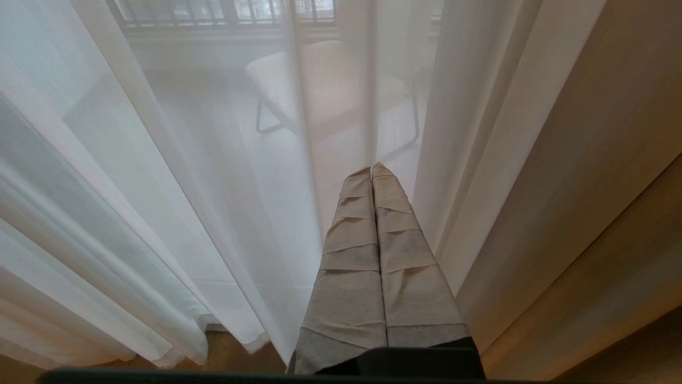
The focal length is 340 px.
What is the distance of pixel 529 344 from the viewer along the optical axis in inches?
23.41

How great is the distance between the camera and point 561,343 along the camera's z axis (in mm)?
527

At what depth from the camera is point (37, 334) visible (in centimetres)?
91.0

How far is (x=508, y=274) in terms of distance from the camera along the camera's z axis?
56.1 cm

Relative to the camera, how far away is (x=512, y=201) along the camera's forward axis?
467 millimetres

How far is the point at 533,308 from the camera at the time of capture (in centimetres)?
55.3

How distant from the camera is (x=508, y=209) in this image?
1.580 ft

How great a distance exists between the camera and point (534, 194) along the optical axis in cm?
45.1
